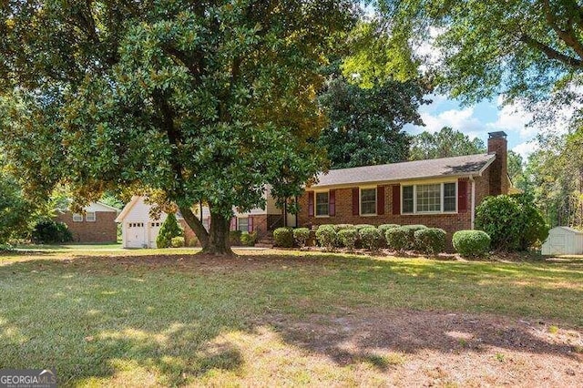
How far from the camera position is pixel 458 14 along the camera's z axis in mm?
12547

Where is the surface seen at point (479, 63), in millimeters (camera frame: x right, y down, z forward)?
(5833, -4054, 13273)

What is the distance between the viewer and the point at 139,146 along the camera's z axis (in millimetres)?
10555

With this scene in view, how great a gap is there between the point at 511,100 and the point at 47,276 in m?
15.4

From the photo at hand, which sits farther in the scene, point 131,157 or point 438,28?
point 438,28

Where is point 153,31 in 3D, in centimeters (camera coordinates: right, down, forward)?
(-320, -377, 992)

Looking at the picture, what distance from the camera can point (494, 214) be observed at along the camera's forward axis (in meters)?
15.1

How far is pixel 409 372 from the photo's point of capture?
349cm

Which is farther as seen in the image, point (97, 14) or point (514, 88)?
point (514, 88)

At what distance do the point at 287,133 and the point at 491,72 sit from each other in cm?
767

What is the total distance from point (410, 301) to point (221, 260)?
7.01 m

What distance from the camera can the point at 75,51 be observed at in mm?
12055

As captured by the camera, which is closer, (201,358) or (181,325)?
(201,358)

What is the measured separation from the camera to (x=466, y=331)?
462cm

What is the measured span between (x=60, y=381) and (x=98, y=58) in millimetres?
10840

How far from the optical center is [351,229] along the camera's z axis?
58.7ft

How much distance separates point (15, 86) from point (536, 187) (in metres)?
54.0

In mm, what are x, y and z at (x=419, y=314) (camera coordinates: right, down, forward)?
(1620, 1528, 5418)

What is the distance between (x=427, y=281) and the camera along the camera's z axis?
27.9 feet

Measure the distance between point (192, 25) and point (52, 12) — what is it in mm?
3986

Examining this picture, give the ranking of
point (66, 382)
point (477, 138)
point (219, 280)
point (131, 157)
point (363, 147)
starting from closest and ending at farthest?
1. point (66, 382)
2. point (219, 280)
3. point (131, 157)
4. point (363, 147)
5. point (477, 138)

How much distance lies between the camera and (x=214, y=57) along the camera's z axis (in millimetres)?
10883

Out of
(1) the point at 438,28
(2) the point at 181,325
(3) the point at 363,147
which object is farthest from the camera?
(3) the point at 363,147
